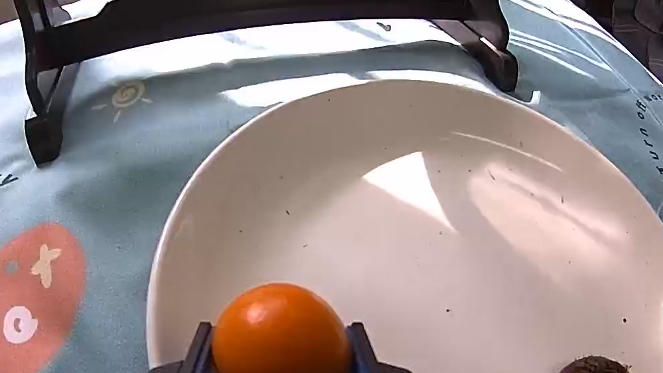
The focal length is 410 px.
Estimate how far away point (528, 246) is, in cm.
17.9
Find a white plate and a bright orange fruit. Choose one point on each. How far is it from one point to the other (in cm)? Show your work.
White plate: pixel (491, 252), depth ≈ 17.8 cm
Bright orange fruit: pixel (280, 345), depth ≈ 9.6 cm
Gap across the image ≈ 10.3 cm
Depth gap = 17.8 − 9.6 = 8.2 cm
Straight-line distance = √(gap across the image² + depth gap²) = √(10.3² + 8.2²) = 13.2 cm
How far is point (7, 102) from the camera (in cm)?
26.0
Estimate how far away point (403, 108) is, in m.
0.216
